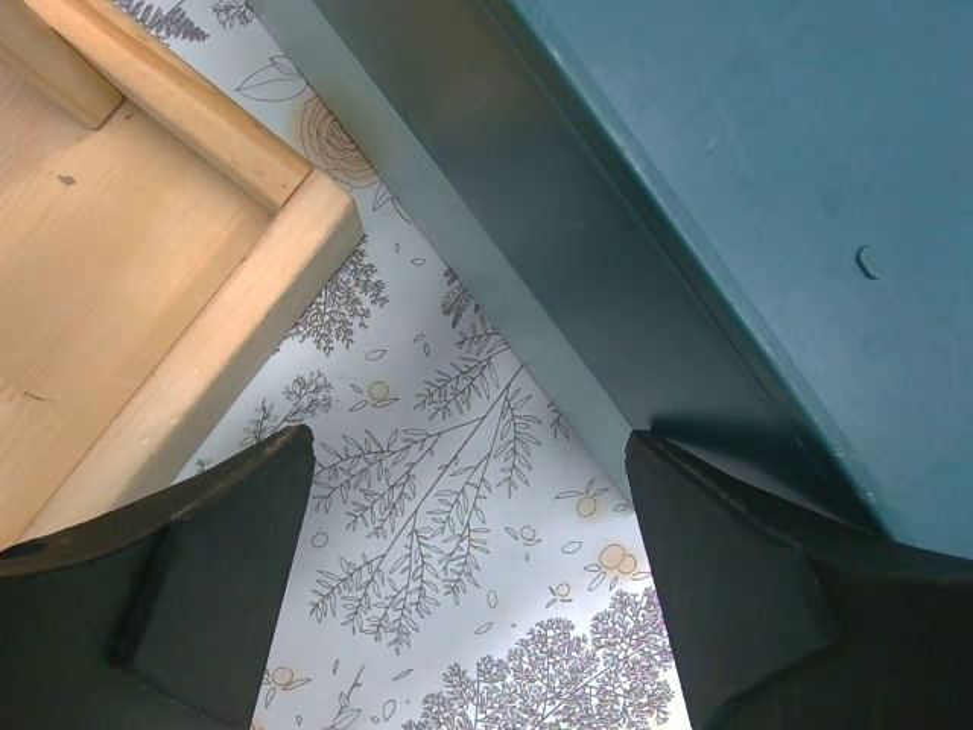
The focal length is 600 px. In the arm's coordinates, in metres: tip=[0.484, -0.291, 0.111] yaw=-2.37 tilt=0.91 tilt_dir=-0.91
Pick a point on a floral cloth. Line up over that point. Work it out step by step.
Floral cloth: pixel (472, 589)
Where the gripper would land: (439, 421)
Error right in the image ≈ 0.014 m
Error up in the image ≈ -0.067 m
Image right, in the arm's axes = (cos(yaw), sin(yaw)) = (cos(-2.37), sin(-2.37)) = (-0.717, -0.697)
Image up, in the arm's axes = (-sin(yaw), cos(yaw)) = (0.697, -0.717)
Move = error right × image right + error up × image up = 0.014 × (-0.717, -0.697) + (-0.067) × (0.697, -0.717) = (-0.057, 0.038) m
Target = tip + move = (0.484, -0.291) + (-0.057, 0.038) = (0.427, -0.253) m
Length of the move = √((-0.057)² + 0.038²) = 0.069 m
Already lined up (within 0.02 m)? 0.069 ≥ 0.02, so no
